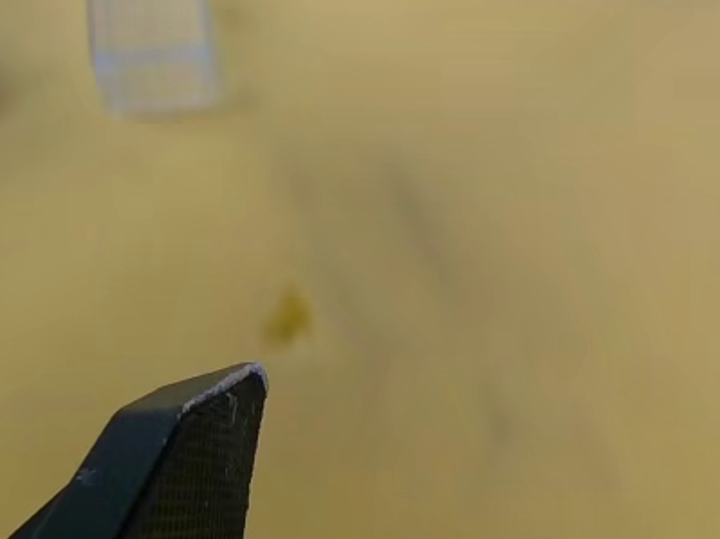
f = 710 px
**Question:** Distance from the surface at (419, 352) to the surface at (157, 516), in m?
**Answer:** 0.123

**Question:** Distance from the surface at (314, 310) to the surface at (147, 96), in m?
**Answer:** 0.094

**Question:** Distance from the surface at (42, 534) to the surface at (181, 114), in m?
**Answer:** 0.184

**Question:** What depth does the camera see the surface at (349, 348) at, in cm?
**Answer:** 18.5

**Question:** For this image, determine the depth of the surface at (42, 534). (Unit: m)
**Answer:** 0.062

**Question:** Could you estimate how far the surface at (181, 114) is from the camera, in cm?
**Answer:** 23.1

